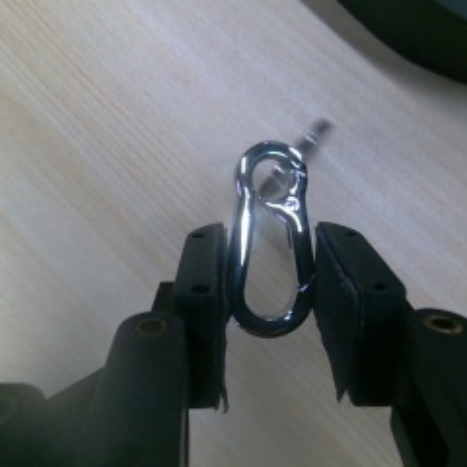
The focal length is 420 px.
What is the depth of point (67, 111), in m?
0.138
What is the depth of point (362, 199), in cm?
13.2
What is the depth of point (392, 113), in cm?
13.0
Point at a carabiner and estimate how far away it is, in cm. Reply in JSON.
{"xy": [287, 207], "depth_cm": 10.6}
